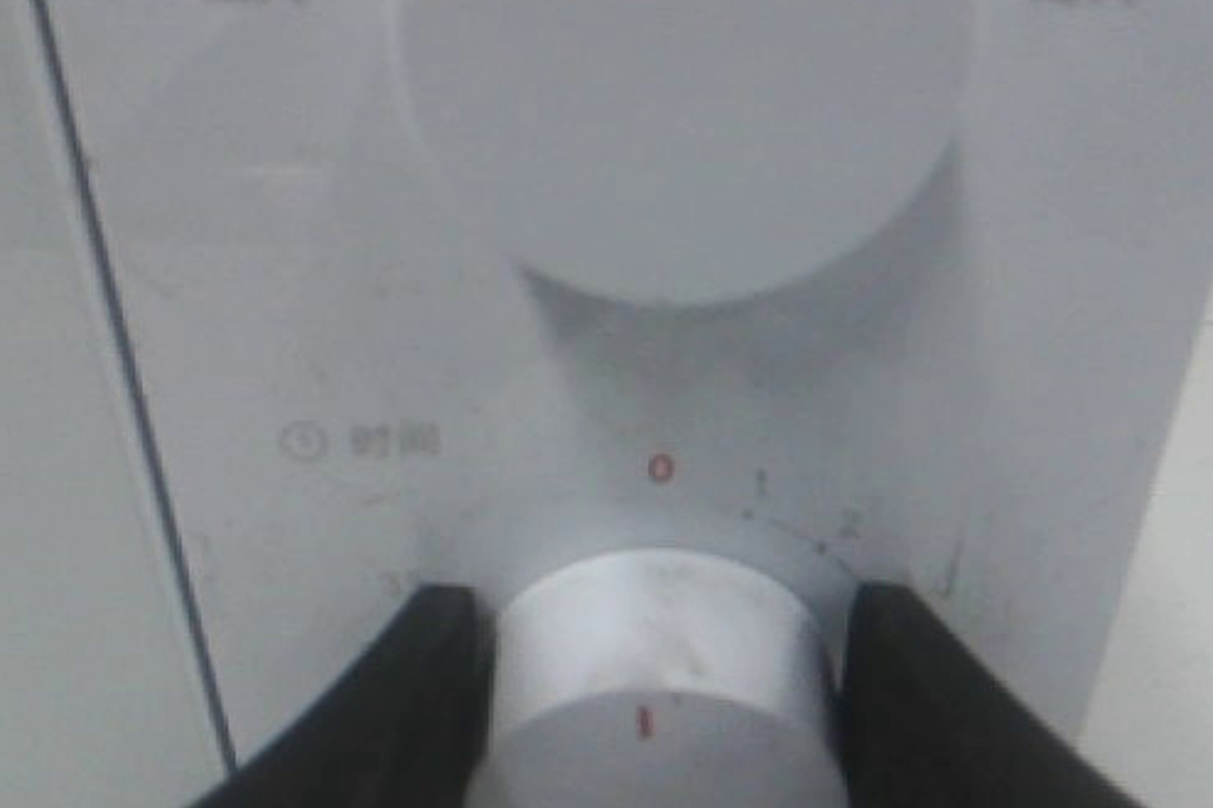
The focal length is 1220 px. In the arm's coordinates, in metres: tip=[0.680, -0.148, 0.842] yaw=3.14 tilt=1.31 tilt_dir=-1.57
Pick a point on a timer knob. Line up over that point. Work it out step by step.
Timer knob: pixel (651, 752)
Going straight down, the gripper lands at: (658, 671)
Gap right in the image ≈ -0.001 m
Gap up in the image ≈ -0.011 m
Image right, in the arm's axes = (cos(yaw), sin(yaw)) = (cos(3.14), sin(3.14)) = (-1.000, 0.002)
Image up, in the arm's axes = (-sin(yaw), cos(yaw)) = (-0.002, -1.000)
Move = gap right × image right + gap up × image up = -0.001 × (-1.000, 0.002) + (-0.011) × (-0.002, -1.000) = (0.001, 0.011) m
New position = tip + move = (0.680, -0.148) + (0.001, 0.011) = (0.681, -0.137) m
Distance to move = √(0.001² + 0.011²) = 0.011 m
Lined up to begin with (within 0.02 m)? 0.011 < 0.02, so yes
